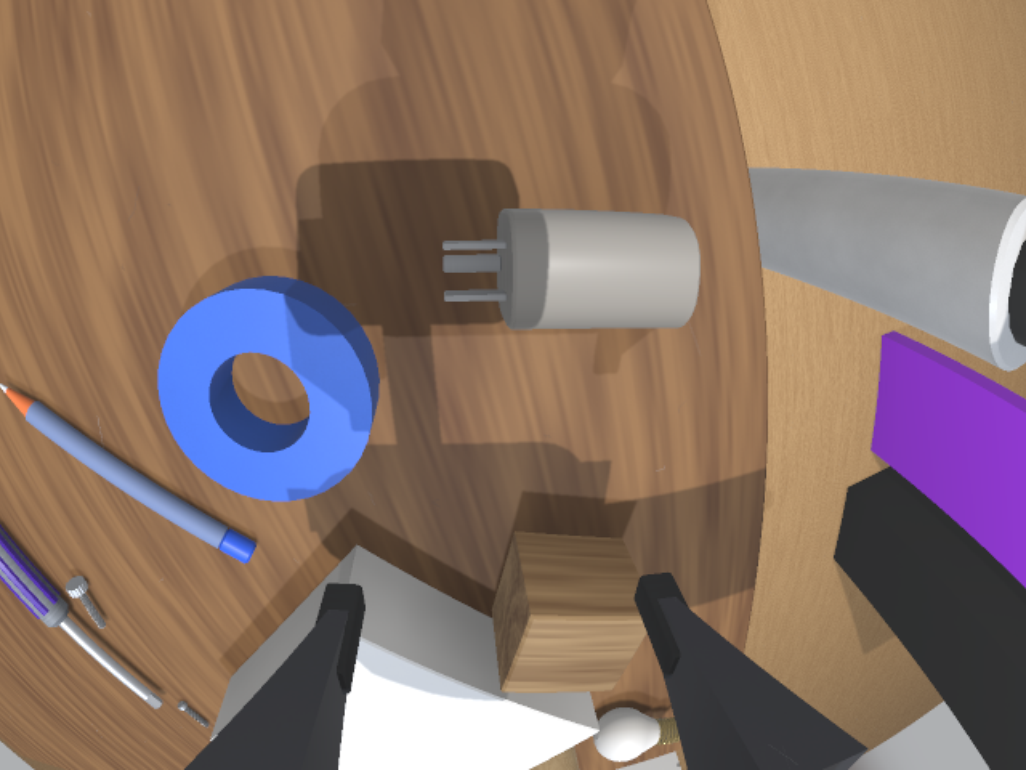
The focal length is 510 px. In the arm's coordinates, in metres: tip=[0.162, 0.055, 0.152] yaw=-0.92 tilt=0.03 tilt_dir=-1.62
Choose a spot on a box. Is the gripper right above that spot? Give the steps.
Box: at (422, 682)
Going straight down, the gripper lands at: (482, 449)
Error right in the image ≈ -0.023 m
Error up in the image ≈ -0.071 m
Image right, in the arm's axes = (cos(yaw), sin(yaw)) = (cos(-0.92), sin(-0.92)) = (0.606, -0.796)
Image up, in the arm's axes = (-sin(yaw), cos(yaw)) = (0.796, 0.606)
Move = error right × image right + error up × image up = -0.023 × (0.606, -0.796) + (-0.071) × (0.796, 0.606) = (-0.070, -0.025) m
Target = tip + move = (0.162, 0.055) + (-0.070, -0.025) = (0.092, 0.030) m
Distance to move = √((-0.070)² + (-0.025)²) = 0.074 m
Lined up (within 0.02 m)? 0.074 ≥ 0.02, so no
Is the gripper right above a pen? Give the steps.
Pen: at (132, 480)
Going straight down, the gripper lands at: (482, 449)
Error right in the image ≈ -0.132 m
Error up in the image ≈ -0.010 m
Image right, in the arm's axes = (cos(yaw), sin(yaw)) = (cos(-0.92), sin(-0.92)) = (0.606, -0.796)
Image up, in the arm's axes = (-sin(yaw), cos(yaw)) = (0.796, 0.606)
Move = error right × image right + error up × image up = -0.132 × (0.606, -0.796) + (-0.010) × (0.796, 0.606) = (-0.088, 0.099) m
Target = tip + move = (0.162, 0.055) + (-0.088, 0.099) = (0.074, 0.154) m
Distance to move = √((-0.088)² + 0.099²) = 0.132 m
Lined up (within 0.02 m)? 0.132 ≥ 0.02, so no
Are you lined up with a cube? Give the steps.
Cube: at (566, 613)
Going straight down, the gripper lands at: (482, 449)
Error right in the image ≈ 0.024 m
Error up in the image ≈ -0.037 m
Image right, in the arm's axes = (cos(yaw), sin(yaw)) = (cos(-0.92), sin(-0.92)) = (0.606, -0.796)
Image up, in the arm's axes = (-sin(yaw), cos(yaw)) = (0.796, 0.606)
Move = error right × image right + error up × image up = 0.024 × (0.606, -0.796) + (-0.037) × (0.796, 0.606) = (-0.015, -0.042) m
Target = tip + move = (0.162, 0.055) + (-0.015, -0.042) = (0.147, 0.013) m
Distance to move = √((-0.015)² + (-0.042)²) = 0.045 m
Lined up (within 0.02 m)? 0.045 ≥ 0.02, so no
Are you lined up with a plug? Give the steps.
Plug: at (585, 270)
Going straight down, the gripper lands at: (482, 449)
Error right in the image ≈ 0.020 m
Error up in the image ≈ 0.066 m
Image right, in the arm's axes = (cos(yaw), sin(yaw)) = (cos(-0.92), sin(-0.92)) = (0.606, -0.796)
Image up, in the arm's axes = (-sin(yaw), cos(yaw)) = (0.796, 0.606)
Move = error right × image right + error up × image up = 0.020 × (0.606, -0.796) + 0.066 × (0.796, 0.606) = (0.065, 0.024) m
Target = tip + move = (0.162, 0.055) + (0.065, 0.024) = (0.227, 0.079) m
Distance to move = √(0.065² + 0.024²) = 0.069 m
Lined up (within 0.02 m)? 0.069 ≥ 0.02, so no
